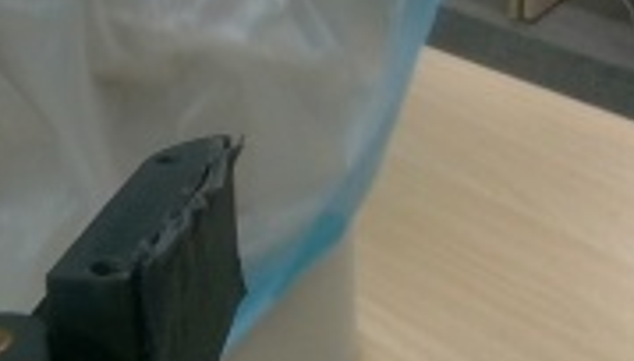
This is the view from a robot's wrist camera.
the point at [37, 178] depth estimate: 6.9 inches.
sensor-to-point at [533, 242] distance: 16.0 inches.
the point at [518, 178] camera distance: 17.5 inches.
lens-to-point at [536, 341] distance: 14.1 inches.
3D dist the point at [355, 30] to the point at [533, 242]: 9.3 inches.
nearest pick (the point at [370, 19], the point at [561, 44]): The point at [370, 19].
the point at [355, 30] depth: 8.2 inches.
